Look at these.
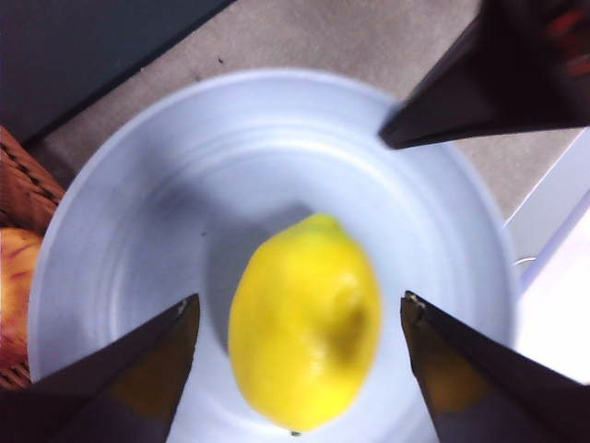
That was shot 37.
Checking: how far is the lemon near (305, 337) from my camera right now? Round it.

Around 11 centimeters.

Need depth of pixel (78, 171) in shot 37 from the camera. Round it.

Around 30 centimeters.

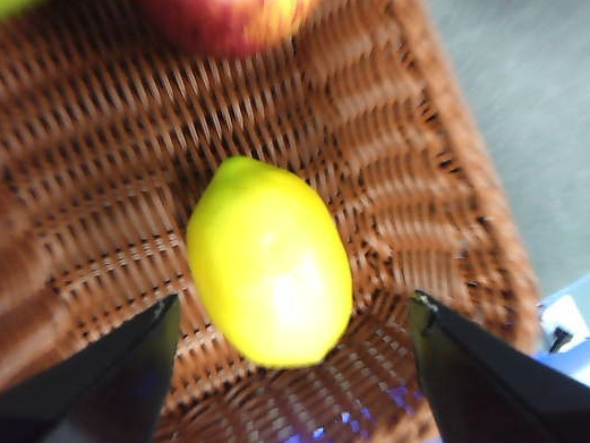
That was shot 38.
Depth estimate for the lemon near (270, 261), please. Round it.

Around 18 centimeters.

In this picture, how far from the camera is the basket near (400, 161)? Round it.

Around 21 centimeters.

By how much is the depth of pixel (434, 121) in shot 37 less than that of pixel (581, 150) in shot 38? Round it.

11 centimeters.

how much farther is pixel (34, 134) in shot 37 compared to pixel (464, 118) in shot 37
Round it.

Around 13 centimeters.

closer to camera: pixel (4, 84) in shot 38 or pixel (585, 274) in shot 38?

Pixel (4, 84) in shot 38.

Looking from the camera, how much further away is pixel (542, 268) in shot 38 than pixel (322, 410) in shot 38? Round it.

Around 7 centimeters.

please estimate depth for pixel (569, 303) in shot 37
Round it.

Around 33 centimeters.

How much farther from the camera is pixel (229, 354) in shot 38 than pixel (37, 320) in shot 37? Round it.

4 centimeters.

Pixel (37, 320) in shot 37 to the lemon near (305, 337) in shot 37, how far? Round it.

Around 15 centimeters.

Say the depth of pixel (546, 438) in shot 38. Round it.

Around 8 centimeters.

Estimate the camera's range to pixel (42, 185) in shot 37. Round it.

Around 23 centimeters.

